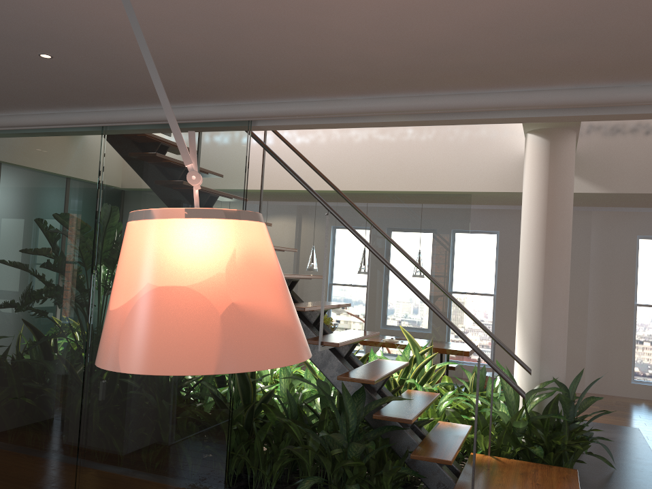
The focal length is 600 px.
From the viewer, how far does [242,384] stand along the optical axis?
354cm

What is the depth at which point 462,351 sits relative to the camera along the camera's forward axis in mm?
5026

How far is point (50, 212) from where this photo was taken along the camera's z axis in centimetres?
348

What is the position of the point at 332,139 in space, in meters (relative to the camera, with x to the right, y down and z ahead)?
(0.06, -0.94, 5.40)

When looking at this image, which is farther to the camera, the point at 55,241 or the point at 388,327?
the point at 388,327

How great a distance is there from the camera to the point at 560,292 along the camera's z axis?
12.9ft

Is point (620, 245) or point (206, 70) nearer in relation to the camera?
point (206, 70)

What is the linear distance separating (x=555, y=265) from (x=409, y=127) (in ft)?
6.07

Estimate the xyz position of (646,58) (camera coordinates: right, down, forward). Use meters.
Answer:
(1.11, -0.64, 2.09)

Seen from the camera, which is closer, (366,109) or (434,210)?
(366,109)

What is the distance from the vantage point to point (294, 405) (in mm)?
3591

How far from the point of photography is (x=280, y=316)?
3.06 ft

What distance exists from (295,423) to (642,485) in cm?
217

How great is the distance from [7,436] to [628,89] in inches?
144

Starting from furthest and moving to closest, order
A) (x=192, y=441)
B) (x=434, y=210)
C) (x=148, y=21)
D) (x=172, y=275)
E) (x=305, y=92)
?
1. (x=434, y=210)
2. (x=192, y=441)
3. (x=305, y=92)
4. (x=148, y=21)
5. (x=172, y=275)

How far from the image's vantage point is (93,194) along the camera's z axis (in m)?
3.38

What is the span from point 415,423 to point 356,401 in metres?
0.42

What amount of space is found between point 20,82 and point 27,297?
4.20 feet

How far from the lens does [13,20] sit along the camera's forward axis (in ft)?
6.85

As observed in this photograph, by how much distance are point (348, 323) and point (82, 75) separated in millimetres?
3337

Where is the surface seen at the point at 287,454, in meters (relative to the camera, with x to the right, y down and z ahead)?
(-0.20, 1.12, 3.21)

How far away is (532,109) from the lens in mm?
2555

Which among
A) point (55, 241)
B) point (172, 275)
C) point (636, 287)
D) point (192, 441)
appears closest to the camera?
point (172, 275)
